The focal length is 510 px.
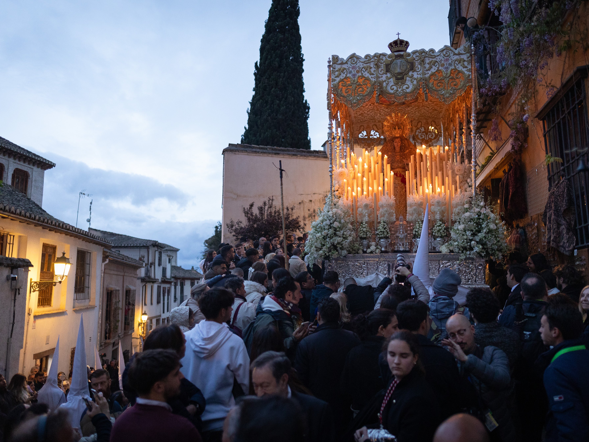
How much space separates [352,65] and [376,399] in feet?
27.7

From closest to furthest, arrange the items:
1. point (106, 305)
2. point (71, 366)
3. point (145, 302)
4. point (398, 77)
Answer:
point (398, 77), point (71, 366), point (106, 305), point (145, 302)

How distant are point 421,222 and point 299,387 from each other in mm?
6914

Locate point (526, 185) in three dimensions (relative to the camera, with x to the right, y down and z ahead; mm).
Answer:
(4648, -709, 10036)

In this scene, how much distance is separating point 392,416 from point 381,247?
6.76 m

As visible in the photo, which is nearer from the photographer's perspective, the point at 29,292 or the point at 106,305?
the point at 29,292

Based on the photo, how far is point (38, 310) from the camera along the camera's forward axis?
1392 cm

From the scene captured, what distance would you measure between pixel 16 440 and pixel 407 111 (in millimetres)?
10795

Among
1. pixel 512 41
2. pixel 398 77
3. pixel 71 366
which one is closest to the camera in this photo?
pixel 512 41

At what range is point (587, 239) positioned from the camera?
720 centimetres

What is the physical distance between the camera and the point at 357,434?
2719 mm

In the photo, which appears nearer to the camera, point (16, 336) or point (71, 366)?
point (16, 336)

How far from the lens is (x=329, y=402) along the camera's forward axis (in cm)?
350

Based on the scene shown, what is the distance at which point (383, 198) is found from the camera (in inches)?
384

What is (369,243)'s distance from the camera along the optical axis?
31.0ft

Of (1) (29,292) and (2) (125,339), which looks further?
(2) (125,339)

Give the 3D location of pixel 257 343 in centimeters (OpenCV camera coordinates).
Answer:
(-27, 88, 365)

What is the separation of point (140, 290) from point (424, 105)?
861 inches

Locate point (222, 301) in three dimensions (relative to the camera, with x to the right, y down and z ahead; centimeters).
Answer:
(-52, 59, 368)

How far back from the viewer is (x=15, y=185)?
2036cm

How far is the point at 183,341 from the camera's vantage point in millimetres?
3300

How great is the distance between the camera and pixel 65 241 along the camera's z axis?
15.7 metres

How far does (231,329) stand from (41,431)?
2.19 metres
